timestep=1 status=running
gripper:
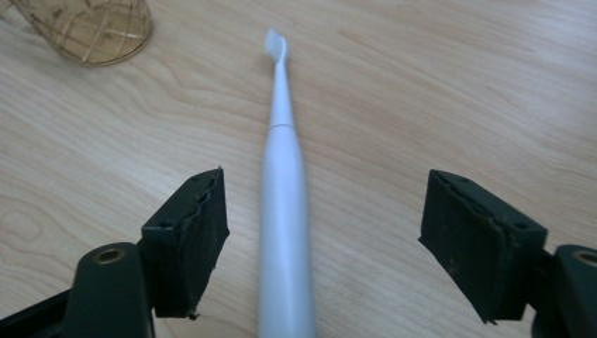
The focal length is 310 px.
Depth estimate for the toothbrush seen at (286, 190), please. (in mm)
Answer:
160
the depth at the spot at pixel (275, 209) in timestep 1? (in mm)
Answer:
156
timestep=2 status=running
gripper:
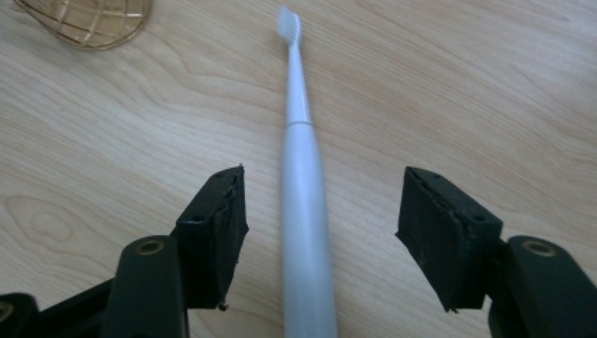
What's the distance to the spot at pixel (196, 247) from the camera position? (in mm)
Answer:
70
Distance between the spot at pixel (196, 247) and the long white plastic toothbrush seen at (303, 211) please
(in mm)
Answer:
94
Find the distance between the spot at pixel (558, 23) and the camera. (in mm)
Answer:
219
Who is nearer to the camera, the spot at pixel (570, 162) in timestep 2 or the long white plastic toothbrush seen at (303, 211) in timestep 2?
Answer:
long white plastic toothbrush seen at (303, 211) in timestep 2
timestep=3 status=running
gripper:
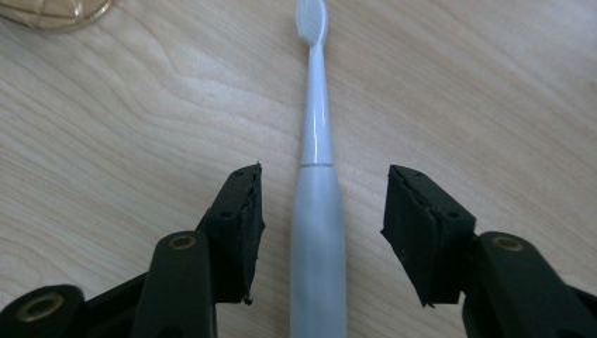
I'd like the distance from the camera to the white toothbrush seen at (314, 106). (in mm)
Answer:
141
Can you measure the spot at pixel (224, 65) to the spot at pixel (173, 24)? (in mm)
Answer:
33
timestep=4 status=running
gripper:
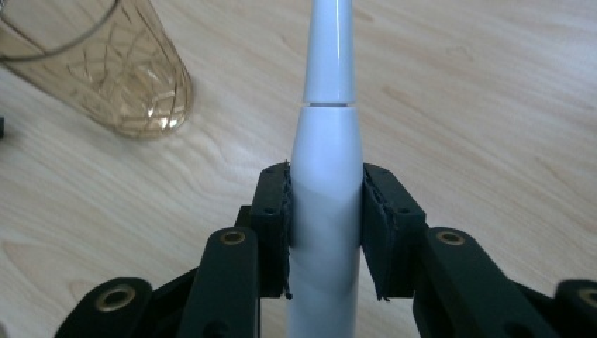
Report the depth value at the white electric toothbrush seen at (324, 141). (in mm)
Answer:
87
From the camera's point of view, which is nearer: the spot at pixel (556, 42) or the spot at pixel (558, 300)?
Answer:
spot at pixel (558, 300)
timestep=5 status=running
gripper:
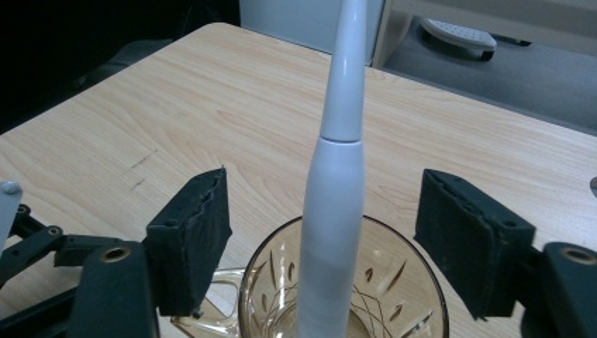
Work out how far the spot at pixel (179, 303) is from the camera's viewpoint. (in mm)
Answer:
70
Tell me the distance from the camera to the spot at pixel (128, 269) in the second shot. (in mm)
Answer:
60
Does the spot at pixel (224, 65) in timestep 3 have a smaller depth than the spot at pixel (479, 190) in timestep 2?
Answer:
yep
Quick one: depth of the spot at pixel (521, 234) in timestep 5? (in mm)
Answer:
64
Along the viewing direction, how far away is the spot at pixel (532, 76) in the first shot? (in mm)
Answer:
227
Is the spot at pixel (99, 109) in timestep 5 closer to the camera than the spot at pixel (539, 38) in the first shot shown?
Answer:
nope
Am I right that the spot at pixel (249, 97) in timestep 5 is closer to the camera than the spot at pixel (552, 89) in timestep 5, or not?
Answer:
yep
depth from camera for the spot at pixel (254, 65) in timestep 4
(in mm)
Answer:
239
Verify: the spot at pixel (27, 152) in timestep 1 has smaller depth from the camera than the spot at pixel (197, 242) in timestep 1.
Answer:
nope
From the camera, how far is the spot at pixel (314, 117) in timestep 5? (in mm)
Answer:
340
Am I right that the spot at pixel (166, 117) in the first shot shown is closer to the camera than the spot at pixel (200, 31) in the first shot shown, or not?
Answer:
yep
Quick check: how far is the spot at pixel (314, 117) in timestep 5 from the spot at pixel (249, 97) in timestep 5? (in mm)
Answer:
83
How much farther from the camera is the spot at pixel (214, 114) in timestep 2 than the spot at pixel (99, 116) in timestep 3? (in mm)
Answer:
42
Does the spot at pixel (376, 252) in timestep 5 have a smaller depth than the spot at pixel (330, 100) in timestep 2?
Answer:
yep
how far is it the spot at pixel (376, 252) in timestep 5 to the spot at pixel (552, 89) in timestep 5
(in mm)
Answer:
1820
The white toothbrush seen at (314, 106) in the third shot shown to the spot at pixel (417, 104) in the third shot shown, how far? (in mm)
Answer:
57
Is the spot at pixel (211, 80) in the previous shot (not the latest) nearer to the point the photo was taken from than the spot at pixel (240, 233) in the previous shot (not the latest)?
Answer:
nope
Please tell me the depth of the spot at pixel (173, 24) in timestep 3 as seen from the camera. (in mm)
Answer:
155
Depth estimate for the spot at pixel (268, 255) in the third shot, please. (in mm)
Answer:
150
